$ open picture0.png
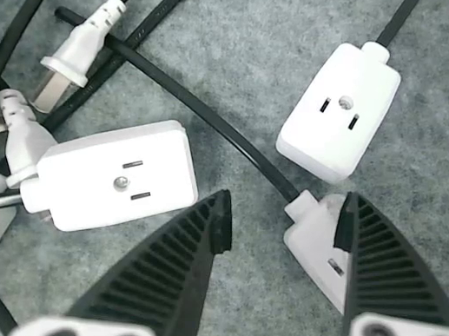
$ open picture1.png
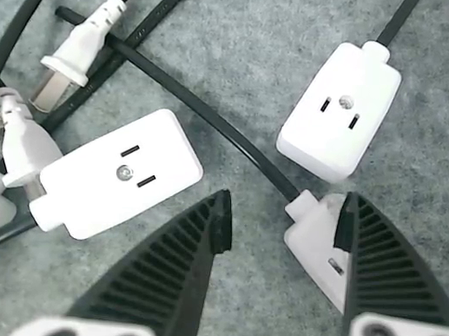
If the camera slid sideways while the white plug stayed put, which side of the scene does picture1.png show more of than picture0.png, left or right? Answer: right
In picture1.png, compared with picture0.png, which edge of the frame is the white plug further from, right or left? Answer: right
